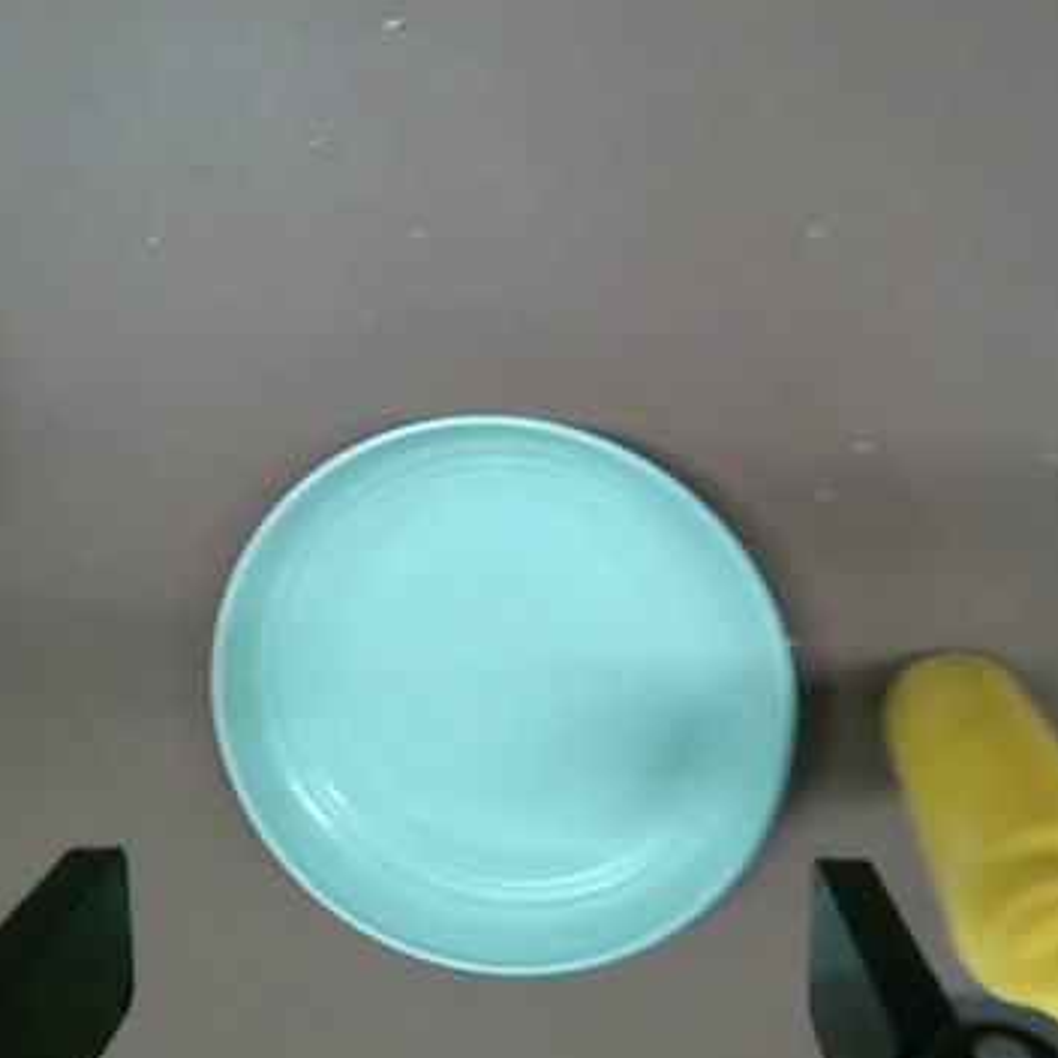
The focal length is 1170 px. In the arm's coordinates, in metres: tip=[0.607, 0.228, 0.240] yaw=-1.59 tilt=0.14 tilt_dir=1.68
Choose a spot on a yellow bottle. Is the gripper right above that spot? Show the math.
Yellow bottle: pixel (1026, 852)
Going straight down, the gripper lands at: (618, 541)
Gap right in the image ≈ 0.104 m
Gap up in the image ≈ -0.043 m
Image right, in the arm's axes = (cos(yaw), sin(yaw)) = (cos(-1.59), sin(-1.59)) = (-0.019, -1.000)
Image up, in the arm's axes = (-sin(yaw), cos(yaw)) = (1.000, -0.019)
Move = gap right × image right + gap up × image up = 0.104 × (-0.019, -1.000) + (-0.043) × (1.000, -0.019) = (-0.045, -0.103) m
New position = tip + move = (0.607, 0.228) + (-0.045, -0.103) = (0.562, 0.125) m
Distance to move = √((-0.045)² + (-0.103)²) = 0.112 m
Lined up (within 0.02 m)? 0.112 ≥ 0.02, so no
